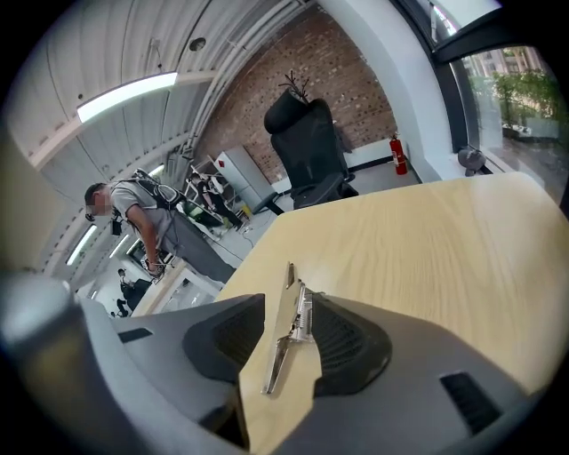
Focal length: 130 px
Q: is the clip at (286,347) further away than 0.3 m from cam
A: no
Q: how far is it the spot at pixel (190,228) to the spot at pixel (340,139)
A: approximately 2.28 m
Q: Distance from camera: which is greater, the spot at pixel (252,252) or the spot at pixel (190,228)?
A: the spot at pixel (190,228)
Q: Which one is less deep in the scene, the spot at pixel (340,139) or the spot at pixel (252,177)?
A: the spot at pixel (340,139)
Q: The spot at pixel (248,210) or the spot at pixel (380,147): which one is farther away from the camera?
A: the spot at pixel (248,210)
Q: Camera-to-spot at pixel (245,235) range?
A: approximately 2.61 m
Q: Tell me the distance between the clip at (286,347) and the spot at pixel (380,147).
A: approximately 2.44 m
